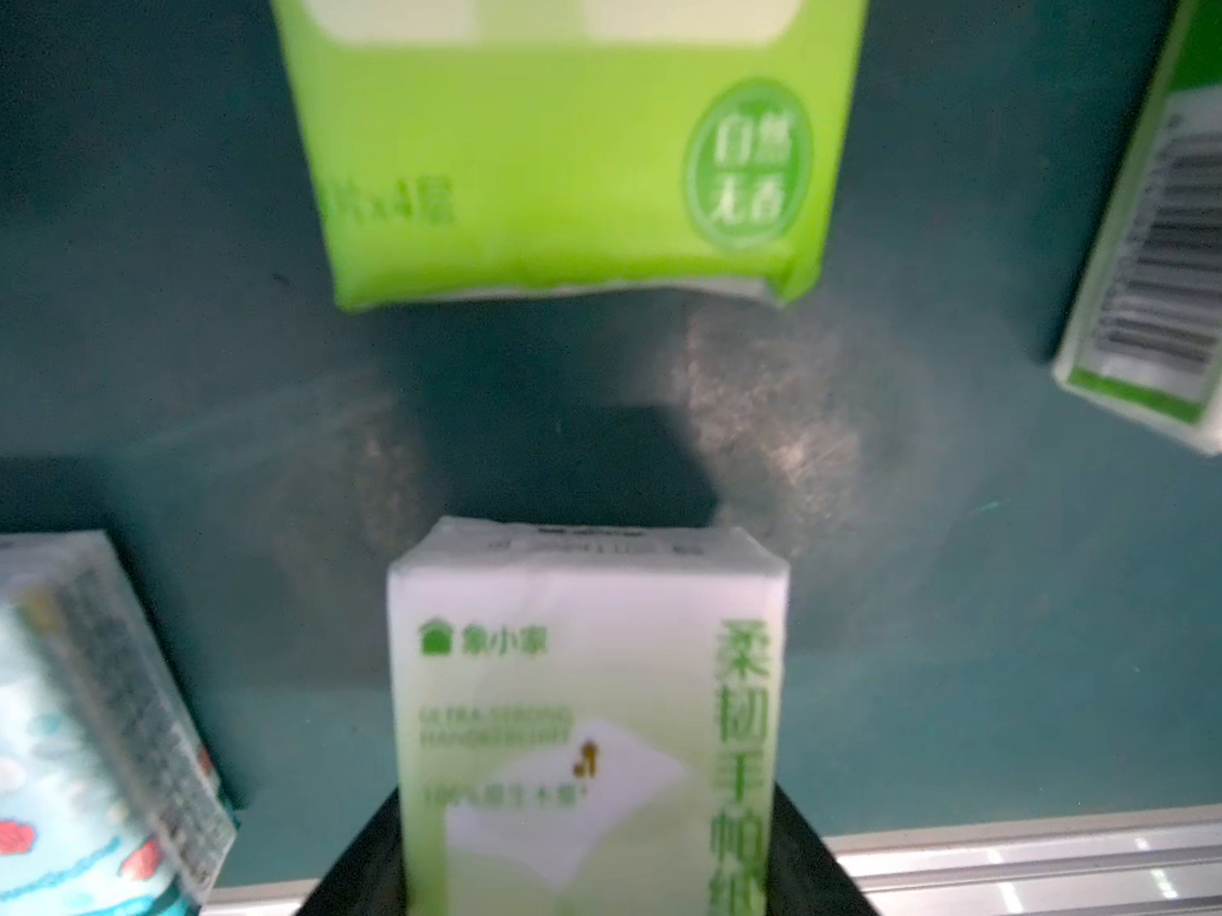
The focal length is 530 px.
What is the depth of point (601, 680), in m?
0.07
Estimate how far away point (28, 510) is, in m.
0.09
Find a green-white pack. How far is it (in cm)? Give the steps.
Position in the image: (588, 722)
Opposite edges: (395, 717), (778, 717)
Apparent span = 778 − 395 = 383 px
Actual span ≈ 4.8 cm
Distance from the camera = focal length × actual span ÷ apparent span = 530 × 4.8 ÷ 383 = 6.6 cm
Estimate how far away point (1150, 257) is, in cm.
7.0
